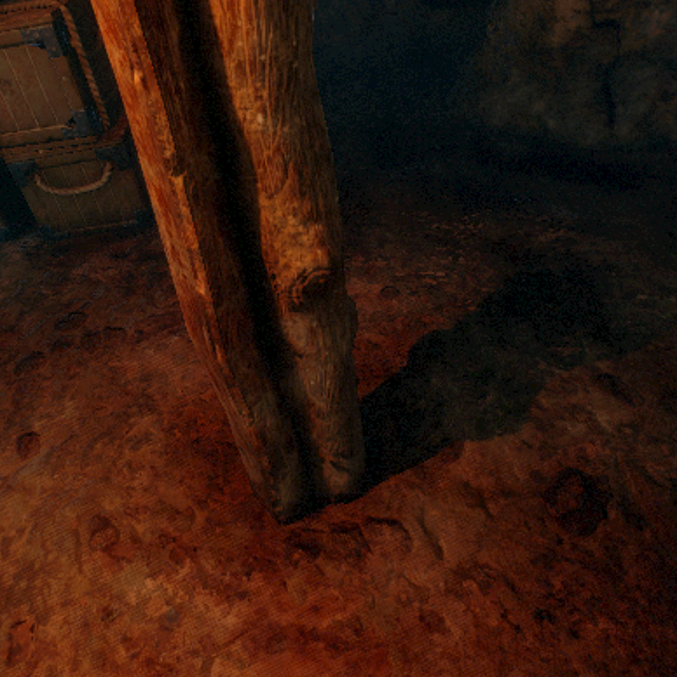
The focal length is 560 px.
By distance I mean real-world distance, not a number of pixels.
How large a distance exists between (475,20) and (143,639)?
608 cm

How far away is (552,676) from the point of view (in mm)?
2114

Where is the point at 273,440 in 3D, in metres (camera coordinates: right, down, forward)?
(-0.26, 0.38, 2.14)

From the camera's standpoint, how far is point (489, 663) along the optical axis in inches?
84.4

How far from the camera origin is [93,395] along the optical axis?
319 centimetres

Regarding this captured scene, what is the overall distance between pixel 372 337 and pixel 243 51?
2.27m

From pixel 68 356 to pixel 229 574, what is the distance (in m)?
1.92

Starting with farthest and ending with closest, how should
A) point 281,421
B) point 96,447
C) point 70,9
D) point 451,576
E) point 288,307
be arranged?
point 70,9, point 96,447, point 451,576, point 281,421, point 288,307

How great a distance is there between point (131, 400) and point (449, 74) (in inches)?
197

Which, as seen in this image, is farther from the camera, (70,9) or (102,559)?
(70,9)

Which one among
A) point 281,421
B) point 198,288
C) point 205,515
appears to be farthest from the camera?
point 205,515

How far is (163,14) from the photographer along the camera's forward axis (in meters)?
1.13

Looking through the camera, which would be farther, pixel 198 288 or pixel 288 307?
pixel 288 307

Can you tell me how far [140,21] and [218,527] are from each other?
6.79 feet

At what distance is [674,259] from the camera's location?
3590mm

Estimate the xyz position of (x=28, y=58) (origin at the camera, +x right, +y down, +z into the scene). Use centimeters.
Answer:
(-216, -196, 352)

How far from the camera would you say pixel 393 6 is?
6.19 metres

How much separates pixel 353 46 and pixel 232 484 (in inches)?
216

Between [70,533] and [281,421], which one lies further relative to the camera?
[70,533]

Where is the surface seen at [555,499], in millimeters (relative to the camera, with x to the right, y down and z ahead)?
(894, 675, 2580)

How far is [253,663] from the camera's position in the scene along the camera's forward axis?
2086 millimetres

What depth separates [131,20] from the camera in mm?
1086

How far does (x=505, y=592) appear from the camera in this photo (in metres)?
2.30
